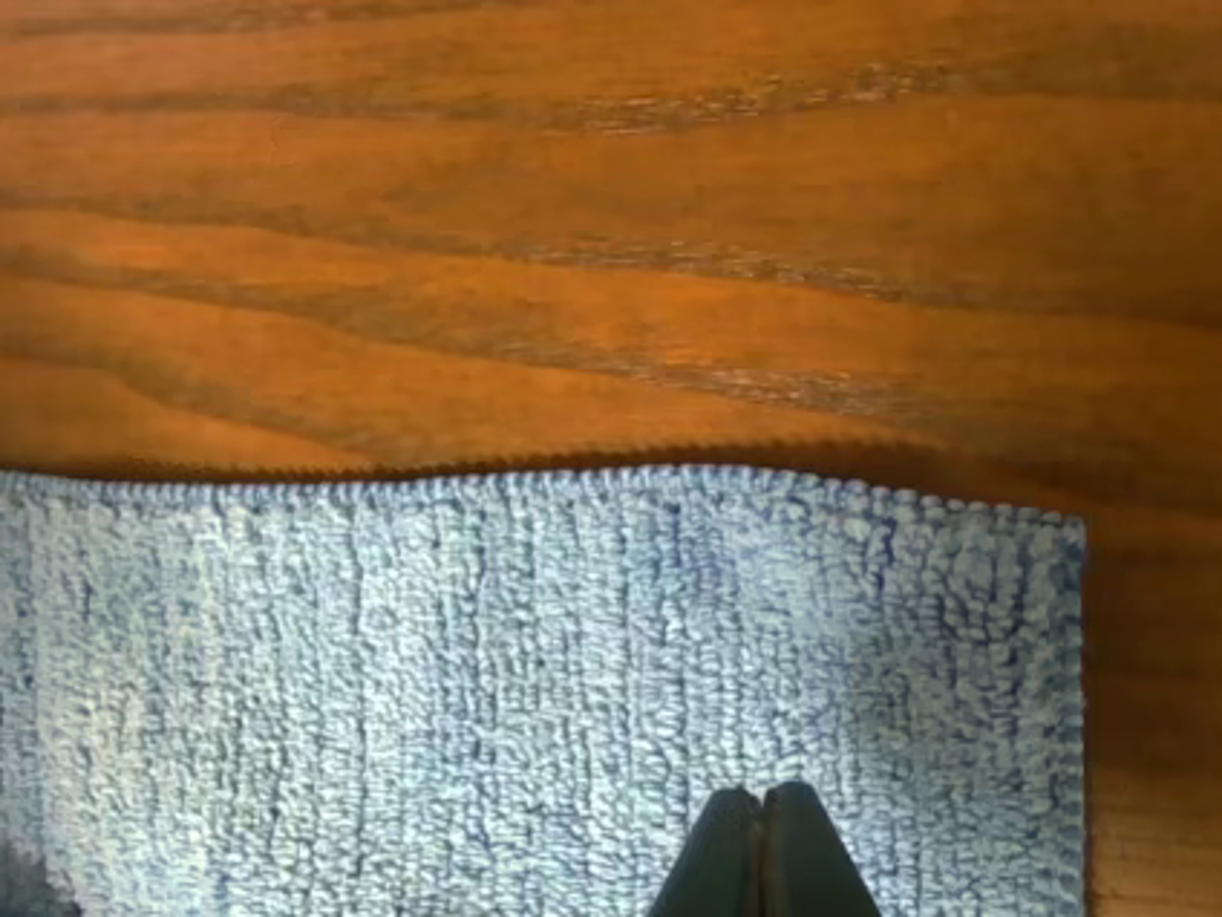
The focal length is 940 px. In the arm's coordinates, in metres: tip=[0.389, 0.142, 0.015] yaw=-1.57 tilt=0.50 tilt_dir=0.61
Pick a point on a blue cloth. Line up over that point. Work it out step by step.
Blue cloth: at (292, 745)
Where the gripper would land: (801, 791)
Error right in the image: about -0.079 m
Error up in the image: about -0.001 m
Image right, in the arm's axes = (cos(yaw), sin(yaw)) = (cos(-1.57), sin(-1.57)) = (0.001, -1.000)
Image up, in the arm's axes = (-sin(yaw), cos(yaw)) = (1.000, 0.001)
Move = error right * image right + error up * image up = -0.079 * (0.001, -1.000) + (-0.001) * (1.000, 0.001) = (-0.001, 0.079) m
Goal = tip + move = (0.389, 0.142) + (-0.001, 0.079) = (0.388, 0.221) m
Length of the move = sqrt((-0.001)^2 + 0.079^2) = 0.079 m
Lined up before moving (within 0.02 m)? 0.079 >= 0.02, so no
